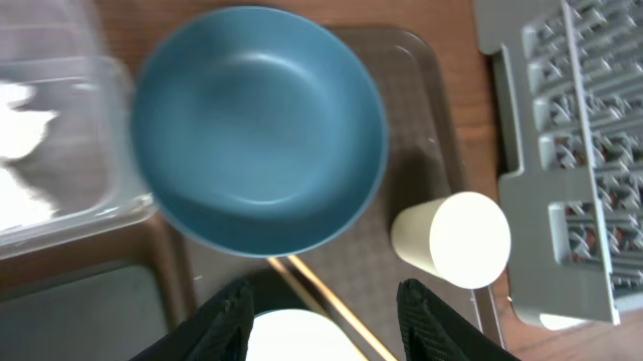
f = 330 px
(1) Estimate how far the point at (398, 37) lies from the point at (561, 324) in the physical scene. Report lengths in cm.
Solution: ~34.8 cm
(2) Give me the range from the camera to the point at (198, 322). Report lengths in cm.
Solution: ~6.7 cm
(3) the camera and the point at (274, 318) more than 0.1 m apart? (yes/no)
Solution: Yes
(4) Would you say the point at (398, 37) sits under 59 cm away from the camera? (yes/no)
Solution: Yes
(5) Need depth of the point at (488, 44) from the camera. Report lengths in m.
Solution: ~0.384 m
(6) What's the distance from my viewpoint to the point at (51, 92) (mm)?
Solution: ~253 mm
